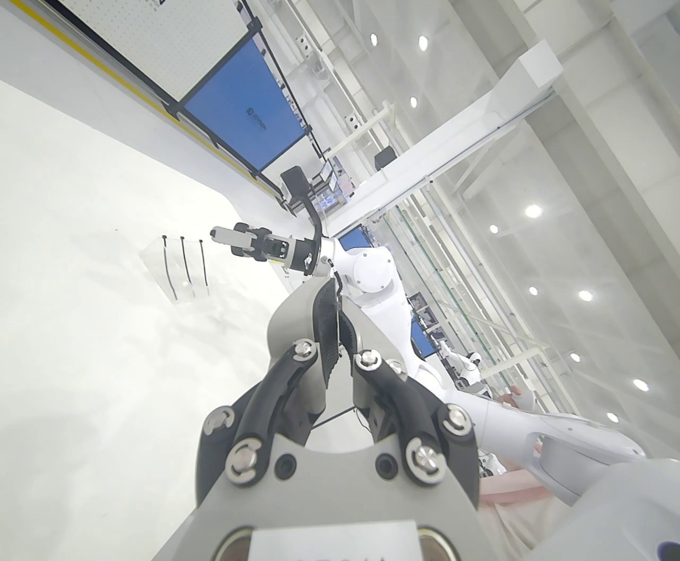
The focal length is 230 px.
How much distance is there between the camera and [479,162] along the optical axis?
344.8 cm

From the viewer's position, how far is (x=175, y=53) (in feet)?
4.43

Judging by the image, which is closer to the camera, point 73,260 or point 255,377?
point 73,260

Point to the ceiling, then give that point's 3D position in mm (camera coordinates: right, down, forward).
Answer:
[531, 133], at (2315, -1780, 2765)

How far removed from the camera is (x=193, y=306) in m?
0.38

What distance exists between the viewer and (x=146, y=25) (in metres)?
1.23

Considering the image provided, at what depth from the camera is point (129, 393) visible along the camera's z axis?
0.24 m

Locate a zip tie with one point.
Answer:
[337,330]

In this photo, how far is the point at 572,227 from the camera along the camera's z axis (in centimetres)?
289.2

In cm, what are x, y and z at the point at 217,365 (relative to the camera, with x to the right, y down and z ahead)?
(-17.3, 11.9, 35.2)

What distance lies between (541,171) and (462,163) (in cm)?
102.7

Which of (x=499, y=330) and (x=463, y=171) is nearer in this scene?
(x=463, y=171)

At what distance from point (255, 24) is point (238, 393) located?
2.03 meters

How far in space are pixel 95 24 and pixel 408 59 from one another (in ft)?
11.83

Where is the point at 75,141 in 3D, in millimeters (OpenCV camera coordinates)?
(-373, -209, 344)

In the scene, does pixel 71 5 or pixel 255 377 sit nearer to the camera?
pixel 255 377

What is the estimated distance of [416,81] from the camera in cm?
340.7

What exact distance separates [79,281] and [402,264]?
4591mm

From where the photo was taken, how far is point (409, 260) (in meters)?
4.51
